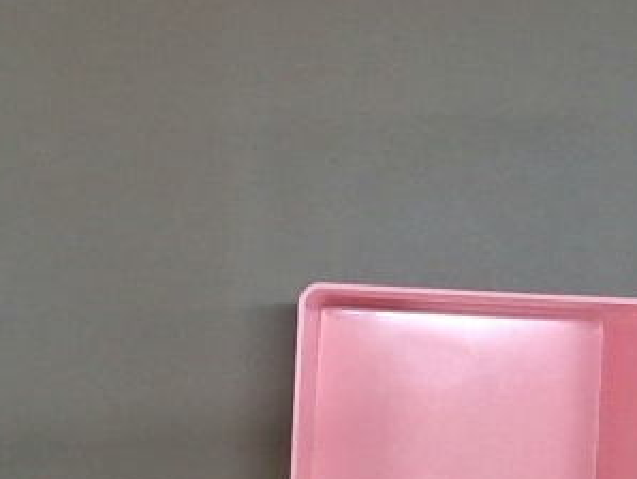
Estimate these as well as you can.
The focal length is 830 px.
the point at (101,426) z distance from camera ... 0.64 m.
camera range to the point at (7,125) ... 0.66 m.
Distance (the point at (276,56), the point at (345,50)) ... 0.05 m.
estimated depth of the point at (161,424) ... 0.64 m.
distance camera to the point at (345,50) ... 0.66 m.
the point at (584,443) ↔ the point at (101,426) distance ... 0.37 m.
